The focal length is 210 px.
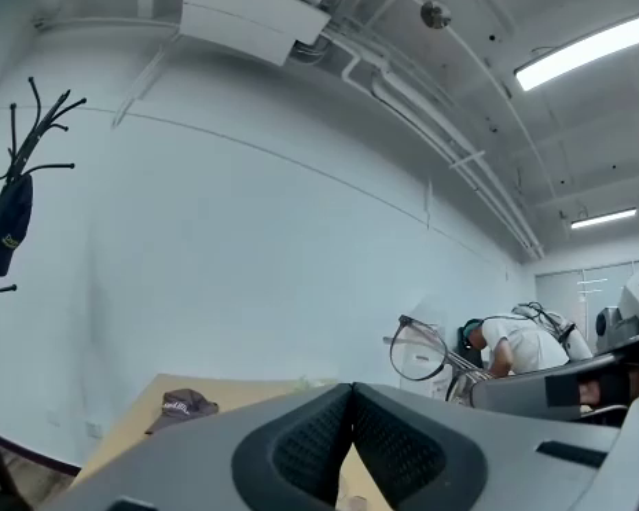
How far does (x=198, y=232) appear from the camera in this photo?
1.247 meters

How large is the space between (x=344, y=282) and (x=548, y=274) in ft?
16.280

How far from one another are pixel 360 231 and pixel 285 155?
0.872 m

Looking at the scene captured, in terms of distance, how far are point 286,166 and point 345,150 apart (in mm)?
669

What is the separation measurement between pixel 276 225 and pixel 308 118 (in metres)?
1.165

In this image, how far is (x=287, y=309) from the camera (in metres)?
1.344

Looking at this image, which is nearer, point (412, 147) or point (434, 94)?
point (434, 94)

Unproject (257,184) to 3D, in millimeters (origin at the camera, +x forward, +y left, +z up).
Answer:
(1484, 447, 508)

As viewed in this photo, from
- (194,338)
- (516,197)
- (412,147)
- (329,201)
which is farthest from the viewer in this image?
(516,197)

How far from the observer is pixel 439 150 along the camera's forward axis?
6.465 feet

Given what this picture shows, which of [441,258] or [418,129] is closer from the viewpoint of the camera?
[418,129]

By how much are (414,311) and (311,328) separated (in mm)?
985

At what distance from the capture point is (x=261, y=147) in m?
1.569

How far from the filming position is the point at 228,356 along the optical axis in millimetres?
1127

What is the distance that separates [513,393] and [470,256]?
309.2 centimetres

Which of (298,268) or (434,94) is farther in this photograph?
(434,94)

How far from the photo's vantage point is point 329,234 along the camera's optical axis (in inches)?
63.61

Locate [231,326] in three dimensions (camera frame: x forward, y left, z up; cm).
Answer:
(118.4, 53.6, -41.0)

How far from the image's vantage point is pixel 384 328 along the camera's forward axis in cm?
159.5

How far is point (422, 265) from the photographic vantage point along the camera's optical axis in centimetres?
197.0

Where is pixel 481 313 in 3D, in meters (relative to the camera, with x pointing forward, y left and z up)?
(2.304, -2.257, -0.787)

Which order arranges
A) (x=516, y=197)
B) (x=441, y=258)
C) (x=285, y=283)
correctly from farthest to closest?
(x=516, y=197) → (x=441, y=258) → (x=285, y=283)

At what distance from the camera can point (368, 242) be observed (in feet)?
5.764
